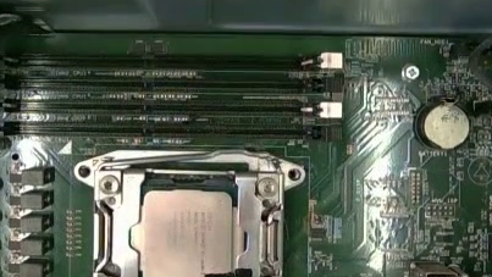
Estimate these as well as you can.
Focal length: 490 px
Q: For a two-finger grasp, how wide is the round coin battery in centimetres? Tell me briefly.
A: About 2.4 centimeters, judging by the image.
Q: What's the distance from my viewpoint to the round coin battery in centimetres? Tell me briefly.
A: Its depth is about 21.2 centimeters.
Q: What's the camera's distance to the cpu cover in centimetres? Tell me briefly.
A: Somewhere near 21.1 centimeters.
